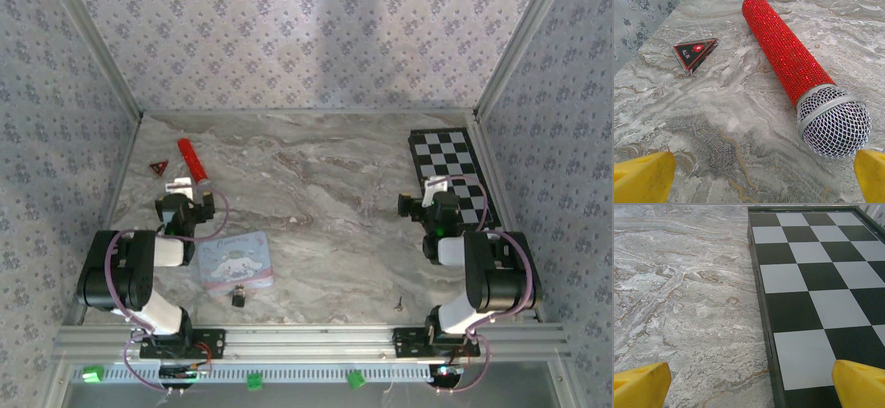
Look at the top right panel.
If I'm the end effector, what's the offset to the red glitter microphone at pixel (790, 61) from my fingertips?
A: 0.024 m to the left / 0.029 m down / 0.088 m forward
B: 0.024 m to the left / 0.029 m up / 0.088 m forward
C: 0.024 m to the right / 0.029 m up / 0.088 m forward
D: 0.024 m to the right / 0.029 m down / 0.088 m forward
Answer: C
